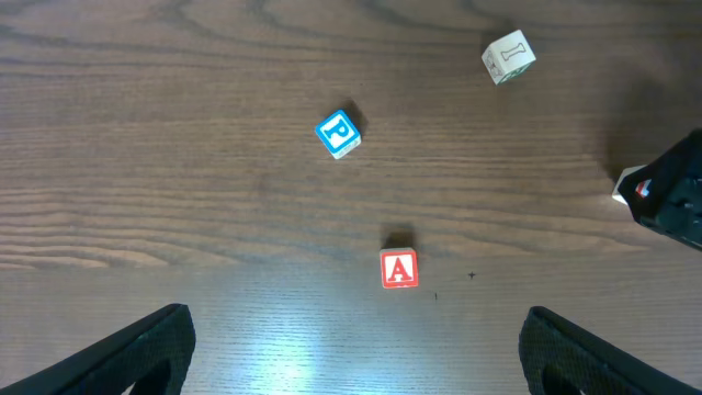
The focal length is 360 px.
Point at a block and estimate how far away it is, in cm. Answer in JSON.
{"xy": [508, 55], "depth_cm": 30.1}
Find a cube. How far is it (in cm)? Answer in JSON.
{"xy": [398, 258], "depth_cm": 30.0}
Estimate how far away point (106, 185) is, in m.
0.35
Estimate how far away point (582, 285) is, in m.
0.32
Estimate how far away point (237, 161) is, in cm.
34.2
